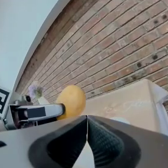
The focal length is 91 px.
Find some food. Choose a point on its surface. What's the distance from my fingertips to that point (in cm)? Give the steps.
Where the fingertips would meet: at (81, 114), depth ≈ 10.7 cm
Food: at (70, 100), depth ≈ 19.4 cm
Ahead = object depth - fingertip depth = 19.4 - 10.7 = 8.7 cm
Right of the fingertips ≈ -2.8 cm
Down from the fingertips ≈ 1.2 cm
Total distance = √(ahead² + right² + down²) = √(8.7² + (-2.8)² + 1.2²) = 9.2 cm
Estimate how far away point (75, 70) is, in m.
0.831
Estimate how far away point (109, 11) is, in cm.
52.5
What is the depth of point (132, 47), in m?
0.539
